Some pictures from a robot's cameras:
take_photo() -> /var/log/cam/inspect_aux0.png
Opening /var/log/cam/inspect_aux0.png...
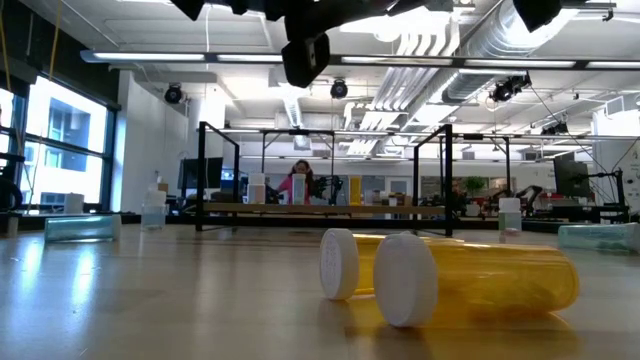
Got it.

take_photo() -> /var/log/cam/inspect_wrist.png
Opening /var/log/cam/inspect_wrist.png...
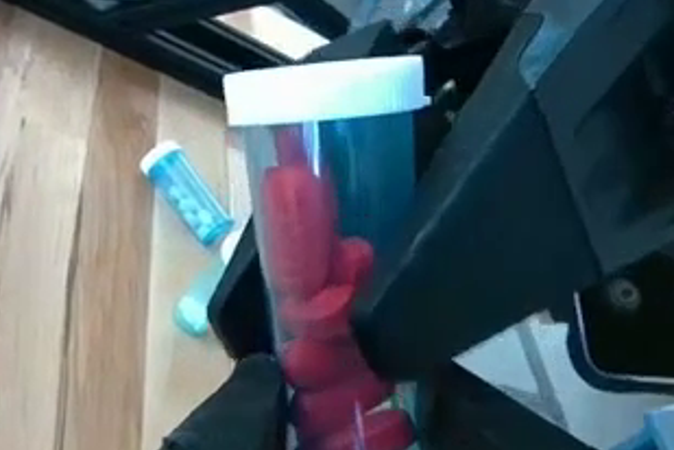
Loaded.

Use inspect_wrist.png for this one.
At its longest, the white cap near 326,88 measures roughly 0.03m.
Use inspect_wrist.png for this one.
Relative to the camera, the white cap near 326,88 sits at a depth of 0.09m.
